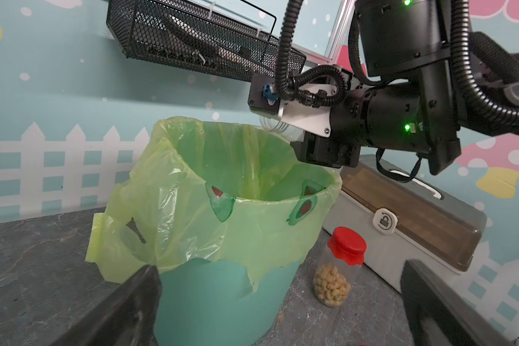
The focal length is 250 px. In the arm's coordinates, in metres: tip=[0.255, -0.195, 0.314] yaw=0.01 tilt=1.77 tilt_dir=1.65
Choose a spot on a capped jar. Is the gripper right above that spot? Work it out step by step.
Capped jar: pixel (336, 270)
Where the gripper would land: below the picture
Gap right in the picture ≈ 0.180 m
Gap up in the picture ≈ 0.309 m
Picture right, in the arm's axes = (cos(yaw), sin(yaw)) = (cos(0.01), sin(0.01)) = (1.000, 0.010)
Picture up, in the arm's axes = (-sin(yaw), cos(yaw)) = (-0.010, 1.000)
Move = gap right * picture right + gap up * picture up = 0.180 * (1.000, 0.010) + 0.309 * (-0.010, 1.000) = (0.177, 0.311) m
Goal = tip + move = (0.255, -0.195) + (0.177, 0.311) = (0.432, 0.116) m
Length of the move = sqrt(0.177^2 + 0.311^2) = 0.358 m
Lined up (within 0.02 m)? 0.358 >= 0.02, so no
